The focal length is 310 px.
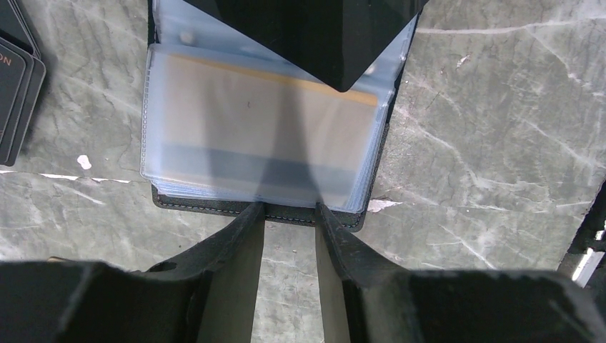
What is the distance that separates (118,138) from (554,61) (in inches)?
7.67

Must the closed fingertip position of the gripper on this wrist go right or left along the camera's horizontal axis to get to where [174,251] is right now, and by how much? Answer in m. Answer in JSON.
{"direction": "left", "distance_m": 0.062}

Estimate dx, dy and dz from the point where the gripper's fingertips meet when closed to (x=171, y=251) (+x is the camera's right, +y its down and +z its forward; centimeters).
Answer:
(-6.4, 2.4, 1.6)

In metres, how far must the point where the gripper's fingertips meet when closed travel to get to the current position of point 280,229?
0.017

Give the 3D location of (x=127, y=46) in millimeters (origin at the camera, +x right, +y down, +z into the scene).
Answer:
(-71, -52, 125)

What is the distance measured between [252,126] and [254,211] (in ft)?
0.117

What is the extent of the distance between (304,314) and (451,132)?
13.1 cm

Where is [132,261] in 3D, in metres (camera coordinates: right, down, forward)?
(-0.093, 0.048, 0.167)

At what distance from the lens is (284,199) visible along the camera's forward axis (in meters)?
0.144

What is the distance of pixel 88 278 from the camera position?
0.033 meters

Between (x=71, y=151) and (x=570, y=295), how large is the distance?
176 mm

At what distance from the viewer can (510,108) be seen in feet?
0.453

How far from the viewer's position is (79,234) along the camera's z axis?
0.524 feet

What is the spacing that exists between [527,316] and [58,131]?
17.4 cm

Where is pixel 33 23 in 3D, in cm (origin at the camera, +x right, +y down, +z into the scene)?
(-10.7, -5.9, 12.1)

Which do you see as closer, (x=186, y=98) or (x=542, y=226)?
(x=186, y=98)

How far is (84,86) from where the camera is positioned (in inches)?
5.14

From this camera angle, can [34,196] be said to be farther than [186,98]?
Yes

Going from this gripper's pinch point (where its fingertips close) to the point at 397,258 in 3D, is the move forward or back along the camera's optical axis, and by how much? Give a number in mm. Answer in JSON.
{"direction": "forward", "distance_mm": 20}

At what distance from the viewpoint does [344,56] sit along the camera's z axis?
116 mm

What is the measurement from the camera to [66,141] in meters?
0.140

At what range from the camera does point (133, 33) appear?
0.404ft

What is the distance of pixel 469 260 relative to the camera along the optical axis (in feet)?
0.563

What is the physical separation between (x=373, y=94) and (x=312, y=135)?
0.100 feet

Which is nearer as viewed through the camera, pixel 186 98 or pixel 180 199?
pixel 186 98
